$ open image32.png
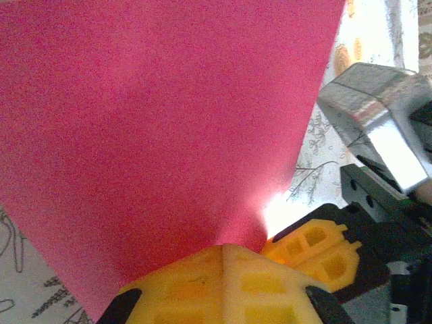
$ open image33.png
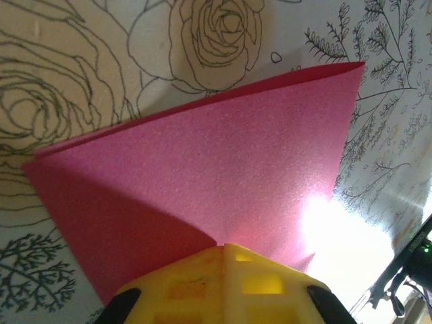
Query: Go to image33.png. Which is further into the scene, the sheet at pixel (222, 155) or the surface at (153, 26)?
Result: the sheet at pixel (222, 155)
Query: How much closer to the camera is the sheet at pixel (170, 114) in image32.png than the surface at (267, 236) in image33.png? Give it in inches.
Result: 1.1 inches
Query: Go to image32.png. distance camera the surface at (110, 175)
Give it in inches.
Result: 2.8 inches
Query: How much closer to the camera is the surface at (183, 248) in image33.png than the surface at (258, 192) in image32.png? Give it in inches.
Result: 1.2 inches
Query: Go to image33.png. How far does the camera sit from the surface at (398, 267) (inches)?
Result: 14.4 inches
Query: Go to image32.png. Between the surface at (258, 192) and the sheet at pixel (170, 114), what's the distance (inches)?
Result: 2.0 inches
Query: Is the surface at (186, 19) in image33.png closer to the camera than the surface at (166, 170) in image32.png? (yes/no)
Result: yes
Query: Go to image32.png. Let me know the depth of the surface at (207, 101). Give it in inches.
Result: 3.3 inches
